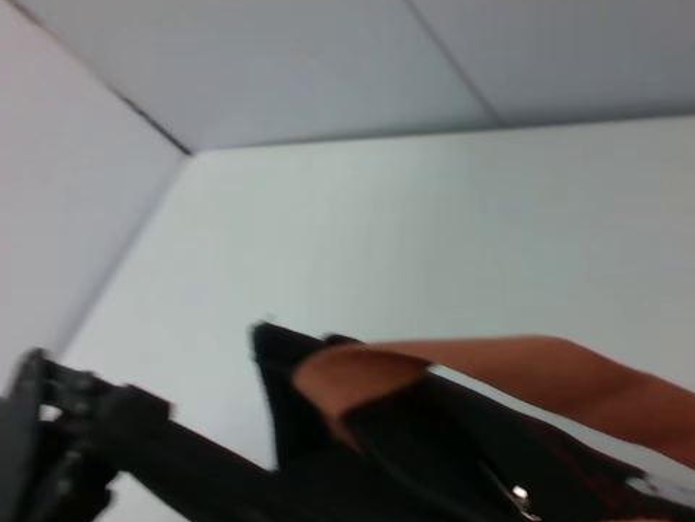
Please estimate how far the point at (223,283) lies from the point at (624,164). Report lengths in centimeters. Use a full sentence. In the real scene, the point at (223,283) and the point at (624,164) are separated by 34.3 cm, point to point.
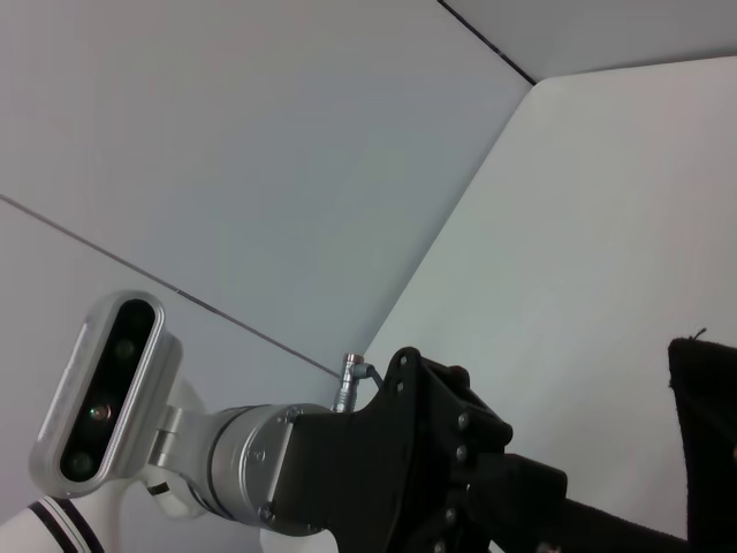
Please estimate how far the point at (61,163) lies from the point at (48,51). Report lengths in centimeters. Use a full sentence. In the real scene, the point at (61,163) and the point at (48,51) are separated by 9.9 cm, point to point.
